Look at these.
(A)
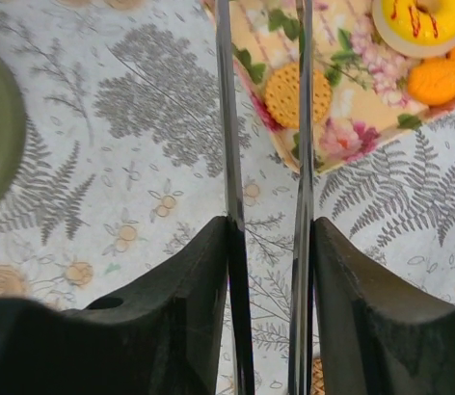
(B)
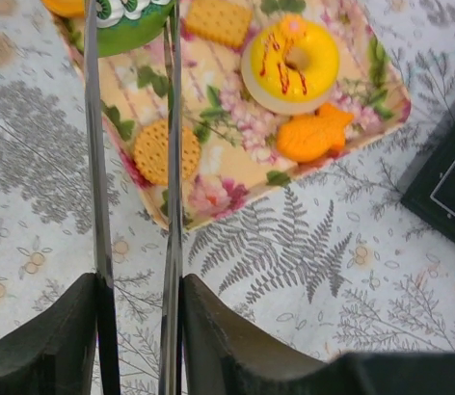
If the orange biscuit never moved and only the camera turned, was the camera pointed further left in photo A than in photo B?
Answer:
yes
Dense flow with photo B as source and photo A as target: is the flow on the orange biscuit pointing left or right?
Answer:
right
